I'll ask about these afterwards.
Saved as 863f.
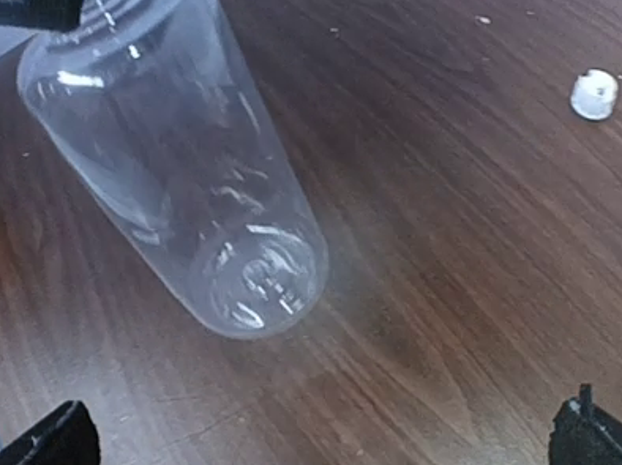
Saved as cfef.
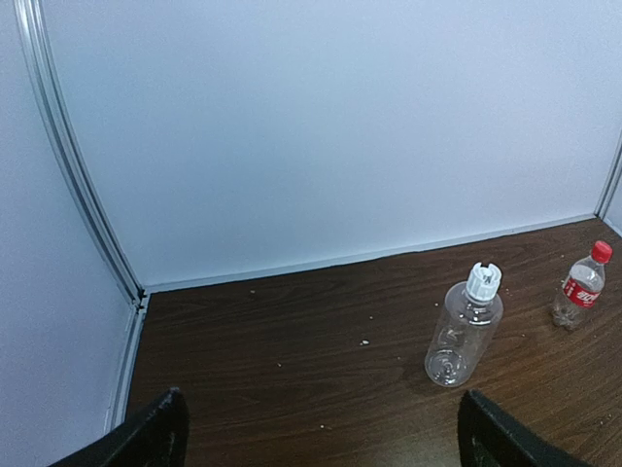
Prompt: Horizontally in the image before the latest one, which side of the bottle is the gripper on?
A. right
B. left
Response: A.

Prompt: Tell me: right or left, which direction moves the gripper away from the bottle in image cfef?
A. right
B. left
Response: B.

